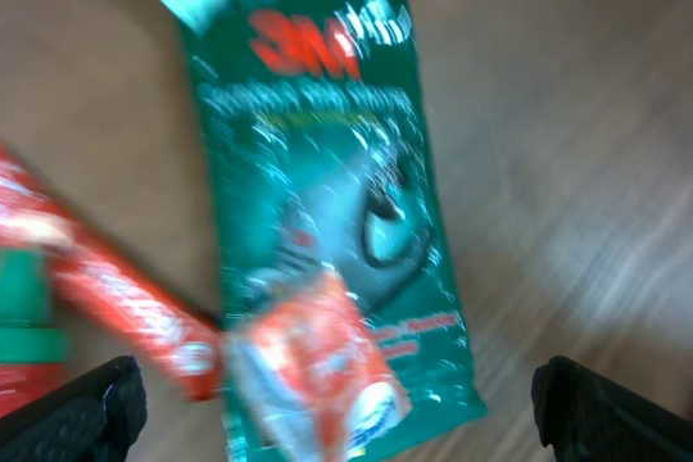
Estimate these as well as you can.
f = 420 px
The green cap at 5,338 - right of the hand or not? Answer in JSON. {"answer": false}
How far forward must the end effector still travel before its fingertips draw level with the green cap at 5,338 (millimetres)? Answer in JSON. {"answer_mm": 41}
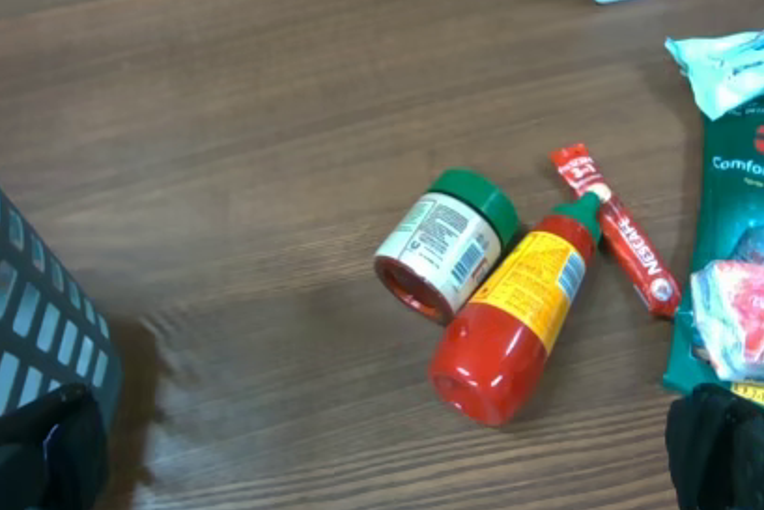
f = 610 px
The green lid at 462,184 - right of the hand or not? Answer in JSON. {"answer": true}
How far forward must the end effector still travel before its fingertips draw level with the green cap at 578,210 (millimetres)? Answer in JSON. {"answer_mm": 302}
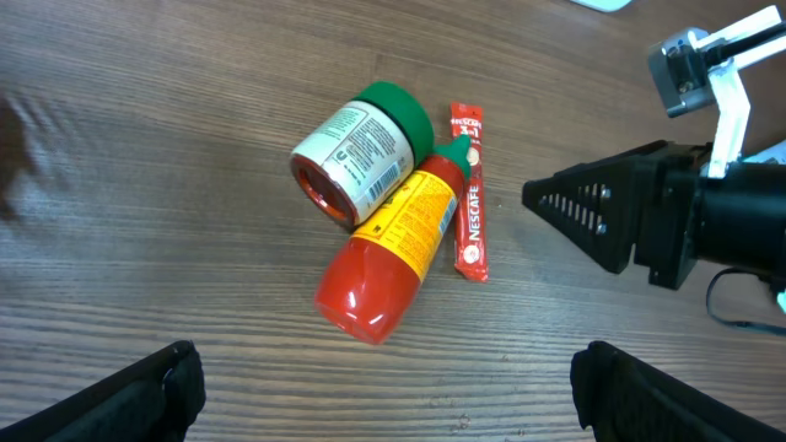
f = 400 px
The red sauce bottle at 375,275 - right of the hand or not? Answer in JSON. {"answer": false}
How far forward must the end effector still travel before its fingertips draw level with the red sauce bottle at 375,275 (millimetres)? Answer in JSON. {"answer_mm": 134}
